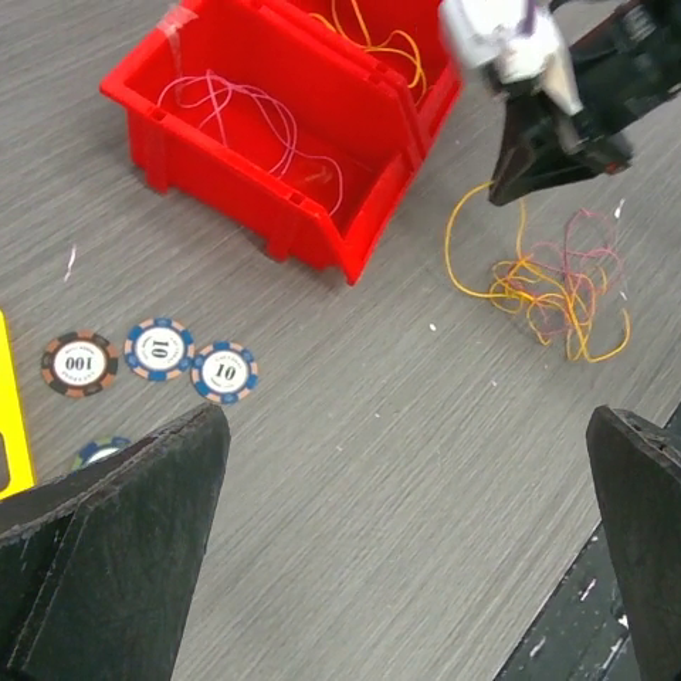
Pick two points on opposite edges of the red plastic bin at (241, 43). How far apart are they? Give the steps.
True span ≈ 12.9 cm
Edges: (214, 207), (313, 38)
Span in pixels = sqrt((313 - 214)^2 + (207 - 38)^2) = 196 px
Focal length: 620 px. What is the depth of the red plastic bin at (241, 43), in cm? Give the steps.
Depth = focal length * true span / span in pixels = 620 * 12.9 / 196 = 40.8 cm
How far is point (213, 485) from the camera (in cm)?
13.7
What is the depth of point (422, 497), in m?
0.412
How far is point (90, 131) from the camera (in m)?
0.409
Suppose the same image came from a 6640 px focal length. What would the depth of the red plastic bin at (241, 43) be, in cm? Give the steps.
Depth = focal length * true span / span in pixels = 6640 * 12.9 / 196 = 437.0 cm
